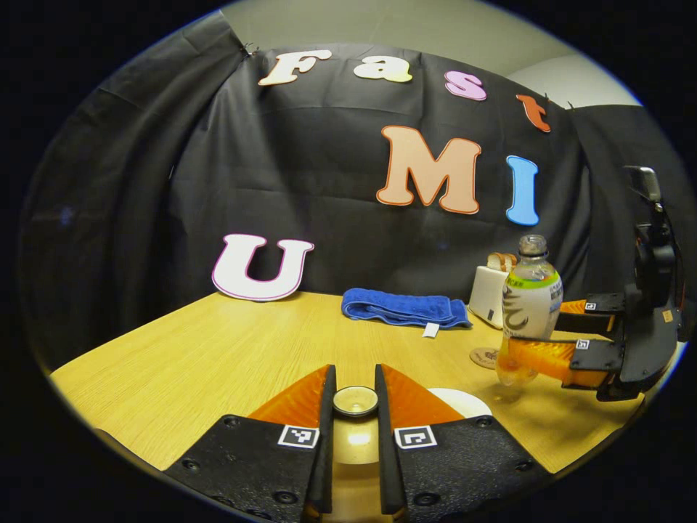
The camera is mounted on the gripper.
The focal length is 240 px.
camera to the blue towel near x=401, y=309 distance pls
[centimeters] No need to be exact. 61
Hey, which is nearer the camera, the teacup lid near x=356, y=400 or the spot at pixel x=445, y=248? teacup lid near x=356, y=400
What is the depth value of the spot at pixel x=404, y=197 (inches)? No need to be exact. 30
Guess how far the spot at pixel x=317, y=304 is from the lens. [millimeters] 674
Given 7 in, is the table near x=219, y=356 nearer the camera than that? Nope
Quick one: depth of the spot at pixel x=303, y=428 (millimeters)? 68
